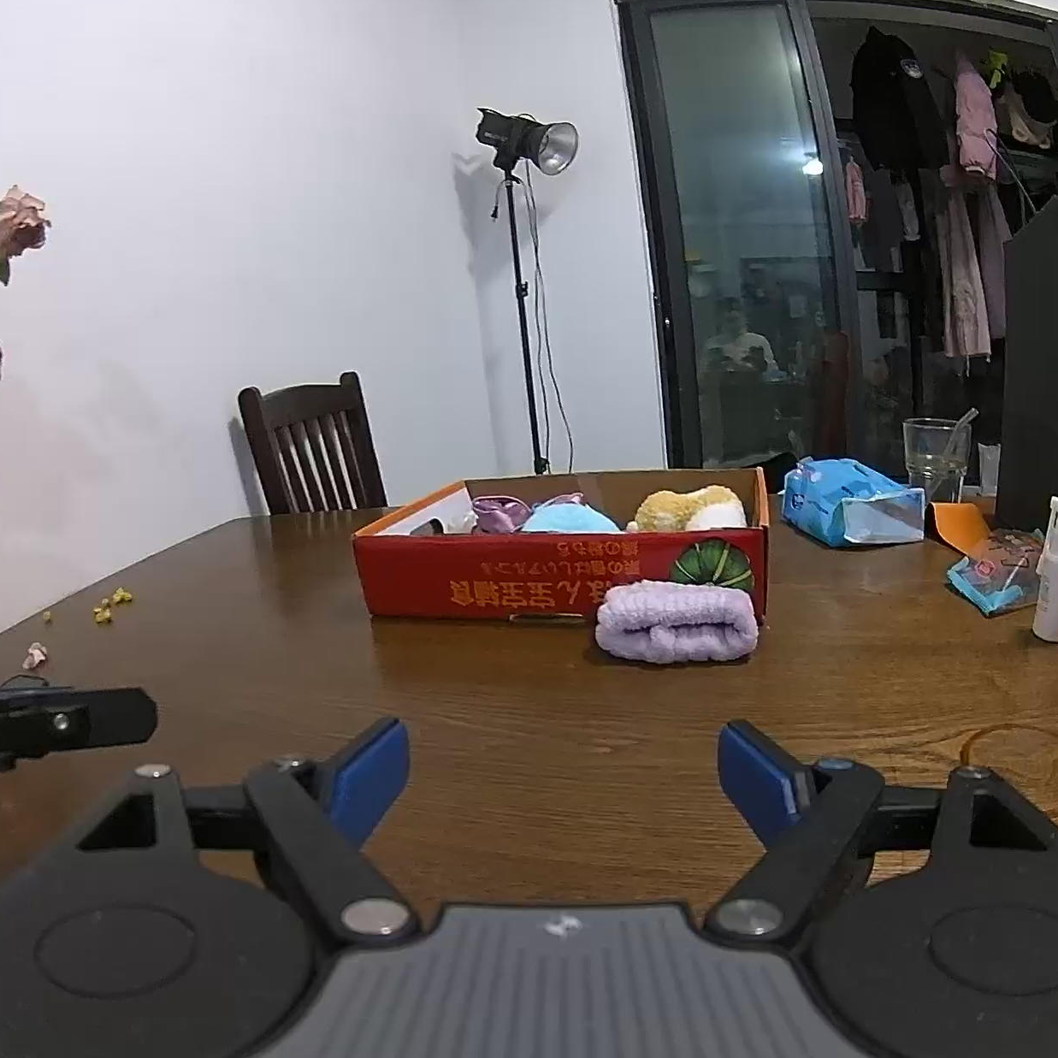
Please say whether the orange-rimmed cardboard box at 409,575 appears left or right of the lavender knit cloth at 647,621 in the photo.
A) left
B) right
Answer: A) left
Is the lavender knit cloth at 647,621 broader than 3 inches?
A) Yes
B) No
Answer: B) No
